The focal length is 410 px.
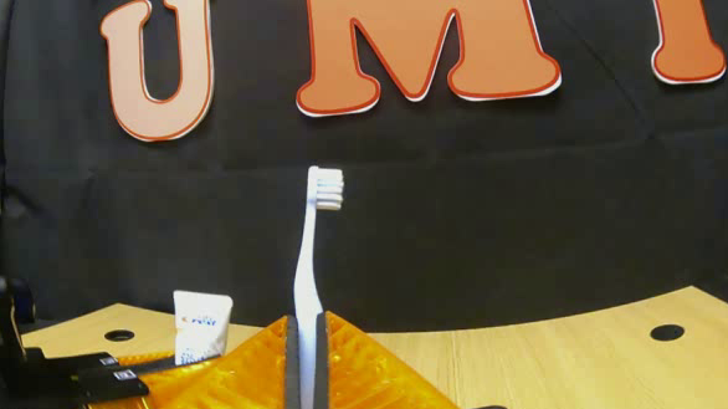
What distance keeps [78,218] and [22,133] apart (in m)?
0.271

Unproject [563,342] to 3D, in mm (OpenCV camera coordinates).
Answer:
(270, 217, 456)

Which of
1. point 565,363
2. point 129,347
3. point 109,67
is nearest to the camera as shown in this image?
point 565,363

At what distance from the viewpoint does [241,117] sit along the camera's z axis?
0.531m

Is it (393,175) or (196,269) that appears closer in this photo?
(393,175)

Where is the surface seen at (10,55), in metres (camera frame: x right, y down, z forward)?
(-0.801, -0.352, 0.575)

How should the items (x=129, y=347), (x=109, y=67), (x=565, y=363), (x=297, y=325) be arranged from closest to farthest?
(x=297, y=325) < (x=565, y=363) < (x=129, y=347) < (x=109, y=67)

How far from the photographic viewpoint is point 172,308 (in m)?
0.629

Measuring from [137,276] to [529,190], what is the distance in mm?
643

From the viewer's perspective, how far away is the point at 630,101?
401 mm

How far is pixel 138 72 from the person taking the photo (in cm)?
55.3

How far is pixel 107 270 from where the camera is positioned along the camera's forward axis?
621 mm

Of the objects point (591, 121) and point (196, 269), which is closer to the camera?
point (591, 121)

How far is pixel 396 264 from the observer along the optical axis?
53.6cm

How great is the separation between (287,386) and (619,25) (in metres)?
0.530

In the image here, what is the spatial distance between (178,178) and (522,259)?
527 mm

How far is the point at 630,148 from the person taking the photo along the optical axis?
41.9cm

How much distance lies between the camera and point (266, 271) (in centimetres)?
58.7

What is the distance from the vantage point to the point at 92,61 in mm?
563

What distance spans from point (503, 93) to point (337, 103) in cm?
21.0

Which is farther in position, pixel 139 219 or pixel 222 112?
pixel 139 219

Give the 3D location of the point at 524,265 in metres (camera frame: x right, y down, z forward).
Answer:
(0.215, 0.098, 0.497)

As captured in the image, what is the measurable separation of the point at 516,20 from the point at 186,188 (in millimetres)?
547
